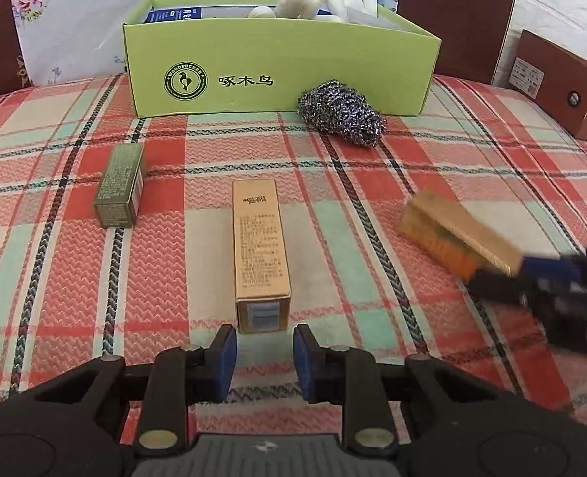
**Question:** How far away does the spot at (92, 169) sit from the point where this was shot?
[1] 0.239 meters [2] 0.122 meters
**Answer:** [1]

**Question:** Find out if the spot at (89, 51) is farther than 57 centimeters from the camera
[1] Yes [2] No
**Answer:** [2]

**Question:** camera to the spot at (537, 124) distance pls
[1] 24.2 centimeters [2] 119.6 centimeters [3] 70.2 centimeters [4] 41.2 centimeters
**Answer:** [4]

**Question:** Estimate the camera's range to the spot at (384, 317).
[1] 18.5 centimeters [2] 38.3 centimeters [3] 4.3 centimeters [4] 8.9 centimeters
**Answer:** [1]

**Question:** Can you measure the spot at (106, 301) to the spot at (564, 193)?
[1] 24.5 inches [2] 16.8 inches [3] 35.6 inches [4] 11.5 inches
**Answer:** [2]

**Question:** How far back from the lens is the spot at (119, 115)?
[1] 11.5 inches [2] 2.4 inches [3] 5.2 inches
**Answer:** [1]

